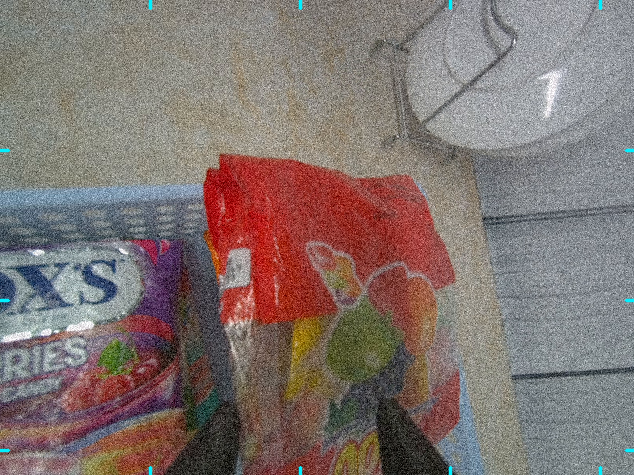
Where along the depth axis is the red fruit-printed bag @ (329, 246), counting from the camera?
9.9 cm
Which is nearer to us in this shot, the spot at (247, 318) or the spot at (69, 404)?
the spot at (247, 318)
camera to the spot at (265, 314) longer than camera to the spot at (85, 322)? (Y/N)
N
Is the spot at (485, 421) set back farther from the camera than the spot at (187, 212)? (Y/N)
Y
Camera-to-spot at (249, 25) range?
26.3 cm
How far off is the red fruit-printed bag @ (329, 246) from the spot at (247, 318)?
3.8 cm
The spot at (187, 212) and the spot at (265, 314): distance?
9.1 cm
